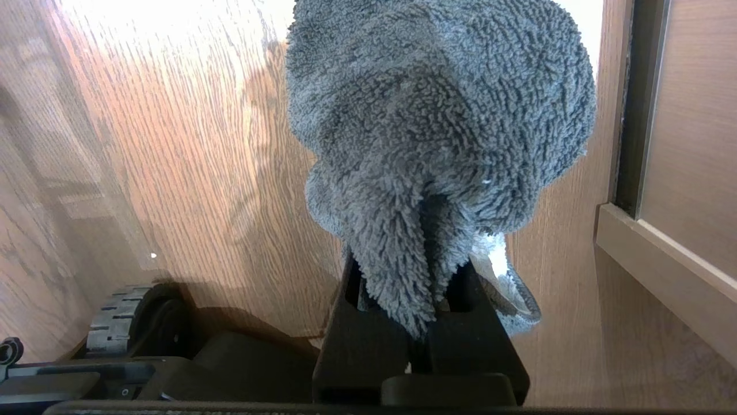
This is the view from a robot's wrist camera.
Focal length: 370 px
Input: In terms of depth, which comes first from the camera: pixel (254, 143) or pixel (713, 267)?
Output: Pixel (713, 267).
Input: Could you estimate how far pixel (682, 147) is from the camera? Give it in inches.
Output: Approx. 13.6 inches.
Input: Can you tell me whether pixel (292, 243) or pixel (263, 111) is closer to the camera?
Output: Pixel (263, 111).
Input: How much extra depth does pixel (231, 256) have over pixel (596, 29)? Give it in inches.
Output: Approx. 4.0 inches.
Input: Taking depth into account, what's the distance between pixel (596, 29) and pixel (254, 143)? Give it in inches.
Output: Approx. 16.7 inches.
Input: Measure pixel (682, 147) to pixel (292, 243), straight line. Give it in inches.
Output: Approx. 17.7 inches.
